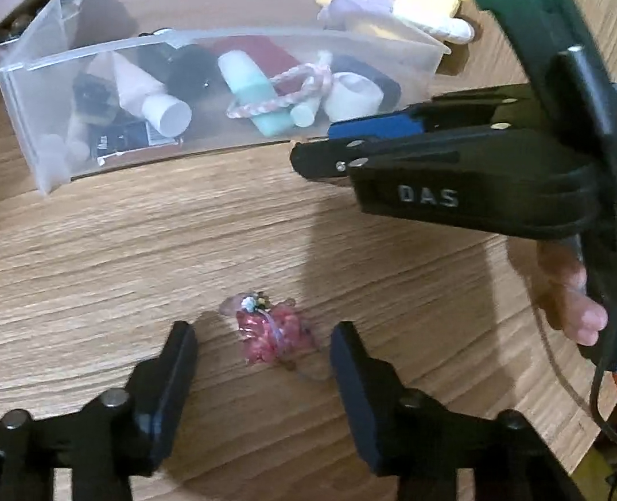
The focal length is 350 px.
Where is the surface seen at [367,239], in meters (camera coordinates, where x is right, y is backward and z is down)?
(0.030, -0.176, -0.005)

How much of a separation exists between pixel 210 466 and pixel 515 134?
0.460 ft

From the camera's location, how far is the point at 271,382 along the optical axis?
12.3 cm

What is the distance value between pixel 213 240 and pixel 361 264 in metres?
0.070

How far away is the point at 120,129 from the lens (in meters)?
0.152

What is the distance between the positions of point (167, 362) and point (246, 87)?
14.0 centimetres

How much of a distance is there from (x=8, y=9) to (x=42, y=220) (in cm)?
21.9

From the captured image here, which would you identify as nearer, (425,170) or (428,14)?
(425,170)

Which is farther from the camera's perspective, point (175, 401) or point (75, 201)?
point (75, 201)

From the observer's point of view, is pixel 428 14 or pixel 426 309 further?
pixel 428 14

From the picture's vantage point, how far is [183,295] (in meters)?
0.137

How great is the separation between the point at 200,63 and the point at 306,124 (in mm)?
81

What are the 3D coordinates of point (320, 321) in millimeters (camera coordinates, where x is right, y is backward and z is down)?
(5, -143, 29)

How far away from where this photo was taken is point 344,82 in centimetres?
18.9

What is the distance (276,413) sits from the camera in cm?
11.6

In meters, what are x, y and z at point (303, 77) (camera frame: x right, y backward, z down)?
(0.000, -0.175, -0.093)

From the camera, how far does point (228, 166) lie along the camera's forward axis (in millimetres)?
189

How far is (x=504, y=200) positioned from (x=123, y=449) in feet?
0.352

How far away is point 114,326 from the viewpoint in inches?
4.77

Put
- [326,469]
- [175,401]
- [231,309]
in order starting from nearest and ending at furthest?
1. [175,401]
2. [326,469]
3. [231,309]

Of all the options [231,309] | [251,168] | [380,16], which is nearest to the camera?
[231,309]

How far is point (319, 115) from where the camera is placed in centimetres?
20.5

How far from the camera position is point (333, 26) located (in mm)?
296
